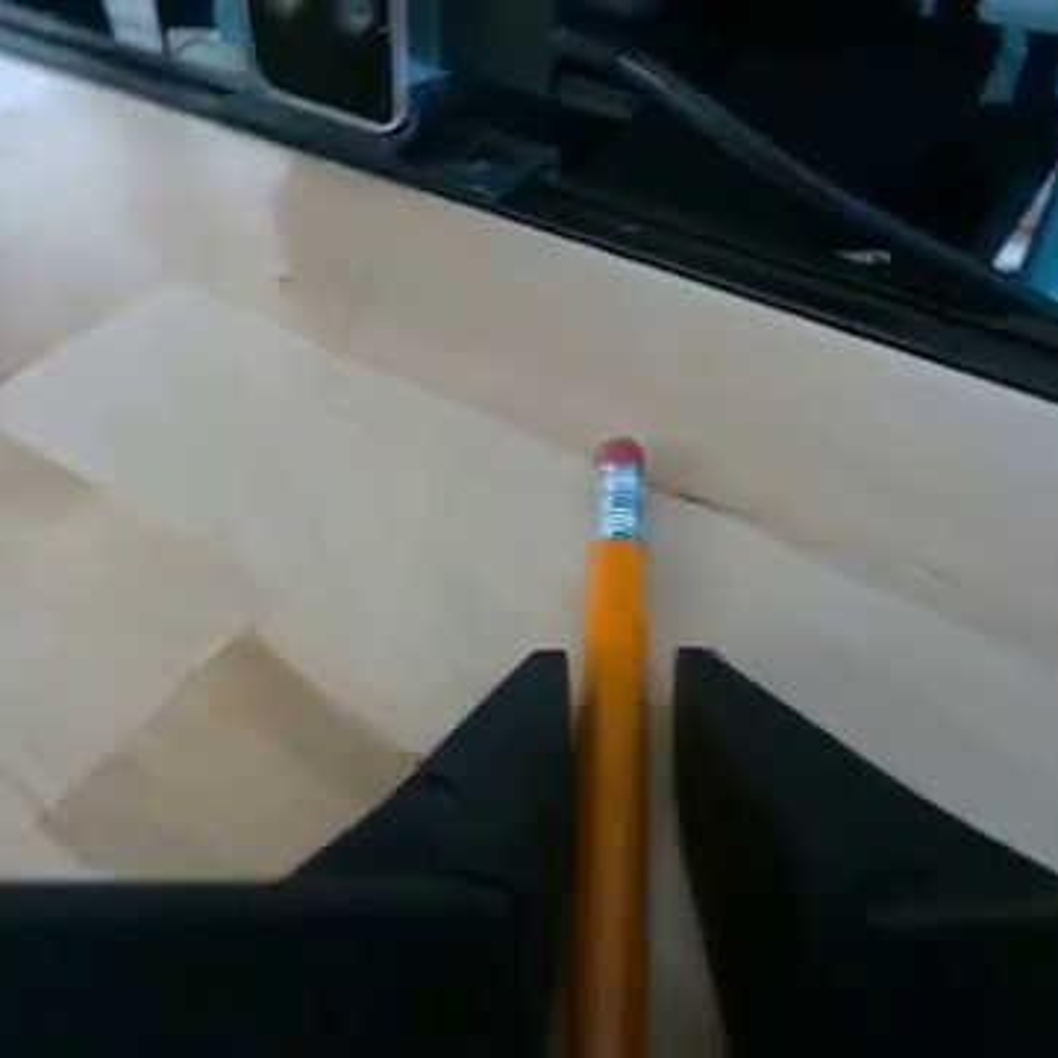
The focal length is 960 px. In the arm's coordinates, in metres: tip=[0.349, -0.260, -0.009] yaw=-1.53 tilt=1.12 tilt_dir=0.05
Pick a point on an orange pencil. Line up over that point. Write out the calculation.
Orange pencil: pixel (615, 559)
Where the gripper would land: (632, 703)
Offset right in the image ≈ -0.002 m
Offset up in the image ≈ 0.007 m
Image right, in the arm's axes = (cos(yaw), sin(yaw)) = (cos(-1.53), sin(-1.53)) = (0.041, -0.999)
Image up, in the arm's axes = (-sin(yaw), cos(yaw)) = (0.999, 0.041)
Move = offset right · image right + offset up · image up = -0.002 · (0.041, -0.999) + 0.007 · (0.999, 0.041) = (0.007, 0.002) m
New position = tip + move = (0.349, -0.260) + (0.007, 0.002) = (0.356, -0.258) m
Distance to move = √(0.007² + 0.002²) = 0.007 m
Lined up before the move (within 0.02 m)? 0.007 < 0.02, so yes
